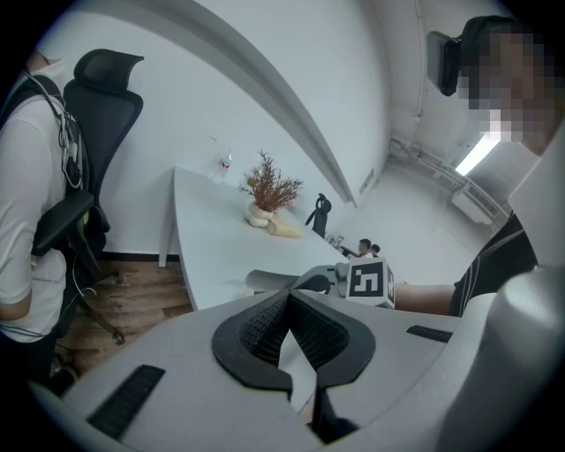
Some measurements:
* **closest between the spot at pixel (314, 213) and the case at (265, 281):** The case at (265, 281)
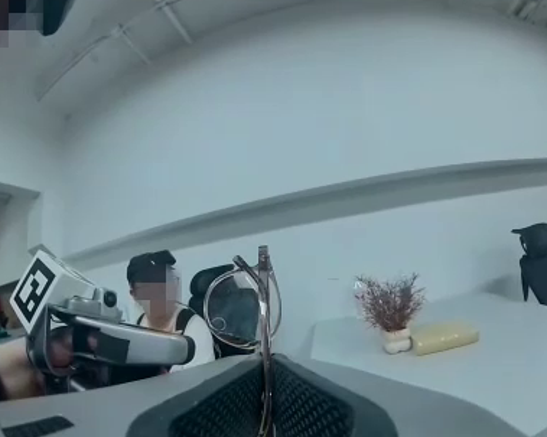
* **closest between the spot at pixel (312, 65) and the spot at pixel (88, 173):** The spot at pixel (312, 65)
